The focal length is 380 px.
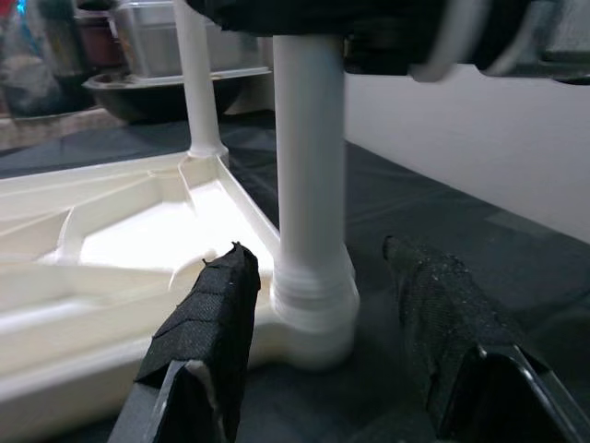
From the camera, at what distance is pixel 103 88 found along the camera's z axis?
2.532ft

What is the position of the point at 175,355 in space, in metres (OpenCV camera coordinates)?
(-0.021, 0.023, 0.063)

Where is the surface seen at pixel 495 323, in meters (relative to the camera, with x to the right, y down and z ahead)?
(0.034, 0.018, 0.065)

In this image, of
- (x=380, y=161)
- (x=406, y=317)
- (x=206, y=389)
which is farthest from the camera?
(x=380, y=161)

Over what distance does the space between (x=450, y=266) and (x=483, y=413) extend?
2.8 cm

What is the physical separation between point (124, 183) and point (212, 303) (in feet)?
1.18

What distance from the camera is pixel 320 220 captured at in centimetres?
18.7

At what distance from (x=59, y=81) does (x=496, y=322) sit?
3.782 feet

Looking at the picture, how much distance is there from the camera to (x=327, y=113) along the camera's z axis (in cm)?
16.5

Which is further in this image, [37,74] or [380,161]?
[37,74]

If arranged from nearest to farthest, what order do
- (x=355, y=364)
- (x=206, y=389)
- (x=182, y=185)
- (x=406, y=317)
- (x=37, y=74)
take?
(x=206, y=389)
(x=406, y=317)
(x=355, y=364)
(x=182, y=185)
(x=37, y=74)

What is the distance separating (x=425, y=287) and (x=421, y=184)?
418 mm

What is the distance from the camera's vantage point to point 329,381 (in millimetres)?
197

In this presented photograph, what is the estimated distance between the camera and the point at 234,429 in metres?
0.07

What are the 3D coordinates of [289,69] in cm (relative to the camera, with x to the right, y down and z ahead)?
(-0.4, -6.3, 15.6)

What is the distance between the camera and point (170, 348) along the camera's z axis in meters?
0.07

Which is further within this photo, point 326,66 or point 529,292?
point 529,292

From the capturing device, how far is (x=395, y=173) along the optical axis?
19.97 inches

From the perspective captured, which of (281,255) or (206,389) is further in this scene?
(281,255)

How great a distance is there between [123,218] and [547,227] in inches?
16.32

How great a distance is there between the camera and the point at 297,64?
6.03 inches

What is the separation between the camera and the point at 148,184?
393 mm

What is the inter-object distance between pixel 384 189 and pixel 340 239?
27.4 centimetres
